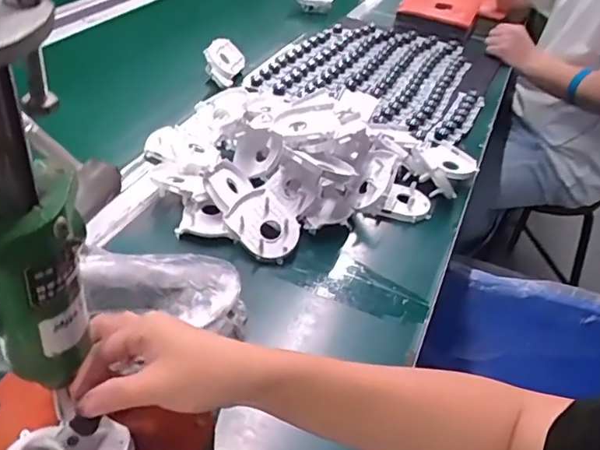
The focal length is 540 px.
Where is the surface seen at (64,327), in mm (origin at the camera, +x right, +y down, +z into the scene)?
(-114, 50, 256)

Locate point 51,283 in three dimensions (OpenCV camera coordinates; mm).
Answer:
(-111, 26, 237)

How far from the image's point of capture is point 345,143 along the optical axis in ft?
2.082

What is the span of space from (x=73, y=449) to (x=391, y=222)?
1.482 ft

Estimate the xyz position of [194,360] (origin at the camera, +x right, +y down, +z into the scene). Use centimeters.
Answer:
(-6.7, 8.5, 33.8)

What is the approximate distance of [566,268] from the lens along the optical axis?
167.4 cm

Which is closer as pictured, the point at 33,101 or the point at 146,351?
the point at 33,101

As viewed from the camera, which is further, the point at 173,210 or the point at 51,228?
the point at 173,210

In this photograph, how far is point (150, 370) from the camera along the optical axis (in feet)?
1.086

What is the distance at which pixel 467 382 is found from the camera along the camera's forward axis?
0.392m

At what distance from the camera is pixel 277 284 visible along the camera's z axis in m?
0.578

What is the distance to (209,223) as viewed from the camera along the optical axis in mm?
619

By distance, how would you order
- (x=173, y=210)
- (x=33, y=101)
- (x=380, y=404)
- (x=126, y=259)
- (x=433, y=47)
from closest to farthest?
(x=33, y=101) → (x=380, y=404) → (x=126, y=259) → (x=173, y=210) → (x=433, y=47)

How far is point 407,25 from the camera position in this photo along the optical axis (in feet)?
3.691

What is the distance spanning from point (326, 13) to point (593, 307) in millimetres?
755

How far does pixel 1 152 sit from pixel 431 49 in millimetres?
955

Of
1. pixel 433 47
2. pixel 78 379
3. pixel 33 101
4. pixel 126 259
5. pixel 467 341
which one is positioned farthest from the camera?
pixel 433 47

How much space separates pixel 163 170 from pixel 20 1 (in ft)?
1.623

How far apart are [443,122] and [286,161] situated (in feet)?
1.075

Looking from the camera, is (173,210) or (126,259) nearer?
(126,259)

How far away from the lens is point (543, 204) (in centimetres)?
117.4

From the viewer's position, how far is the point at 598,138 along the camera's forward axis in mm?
1023

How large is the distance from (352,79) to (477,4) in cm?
70.5
